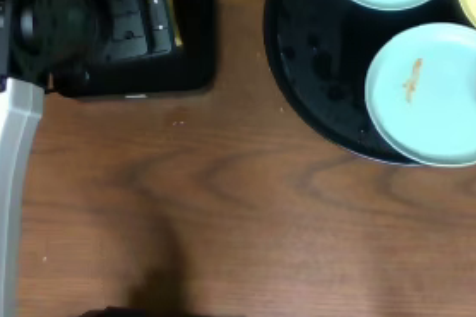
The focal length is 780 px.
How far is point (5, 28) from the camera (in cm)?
40.7
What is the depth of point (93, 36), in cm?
55.3
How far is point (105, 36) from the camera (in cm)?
57.8
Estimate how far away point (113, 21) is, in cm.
59.0
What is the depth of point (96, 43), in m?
0.567
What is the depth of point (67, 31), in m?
0.472
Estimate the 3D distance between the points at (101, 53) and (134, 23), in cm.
3.4
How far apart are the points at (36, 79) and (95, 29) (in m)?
0.119
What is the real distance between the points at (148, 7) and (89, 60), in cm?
6.0
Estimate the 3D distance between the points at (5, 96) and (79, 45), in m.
0.137
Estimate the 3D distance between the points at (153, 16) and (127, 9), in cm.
2.5
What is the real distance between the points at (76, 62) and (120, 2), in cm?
5.7
